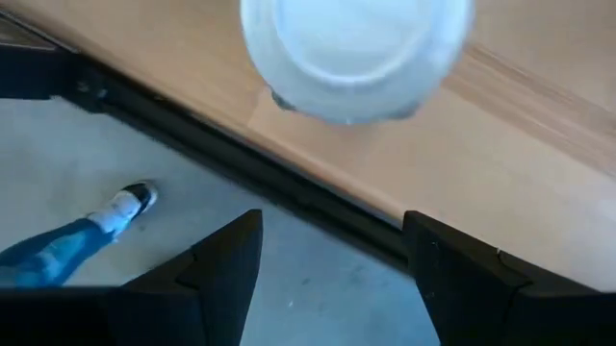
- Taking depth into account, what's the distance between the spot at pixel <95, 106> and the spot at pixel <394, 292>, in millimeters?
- Looks like 873 mm.
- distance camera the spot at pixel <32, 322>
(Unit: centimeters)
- The spot at pixel <32, 322> sits about 3.5 cm away.
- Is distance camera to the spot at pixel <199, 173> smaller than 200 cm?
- Yes.
